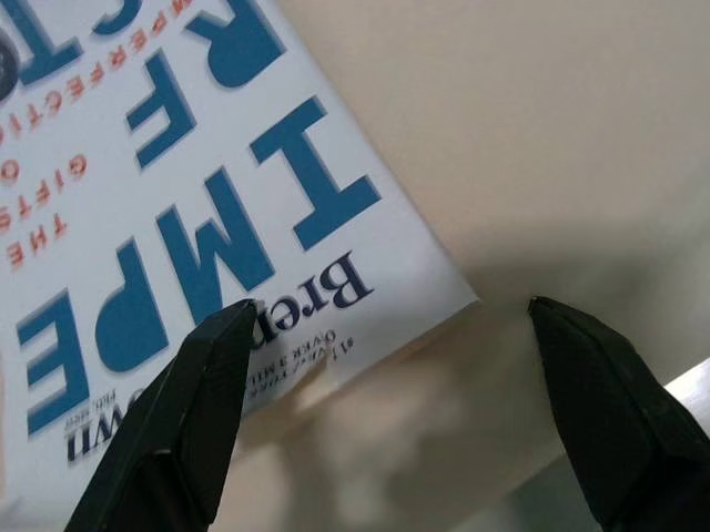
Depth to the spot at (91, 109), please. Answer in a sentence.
The distance between the lens and the spot at (91, 109) is 13.8 centimetres.

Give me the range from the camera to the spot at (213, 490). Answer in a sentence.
The spot at (213, 490) lies at roughly 7.7 centimetres from the camera.

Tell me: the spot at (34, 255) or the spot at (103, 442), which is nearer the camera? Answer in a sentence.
Comparing how far the spot at (34, 255) and the spot at (103, 442) are from the camera, the nearer is the spot at (103, 442).

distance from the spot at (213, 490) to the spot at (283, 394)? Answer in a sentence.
Measured point to point, the spot at (213, 490) and the spot at (283, 394) are 3.0 centimetres apart.

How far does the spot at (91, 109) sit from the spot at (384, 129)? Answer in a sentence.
The estimated distance from the spot at (91, 109) to the spot at (384, 129) is 9.3 centimetres.

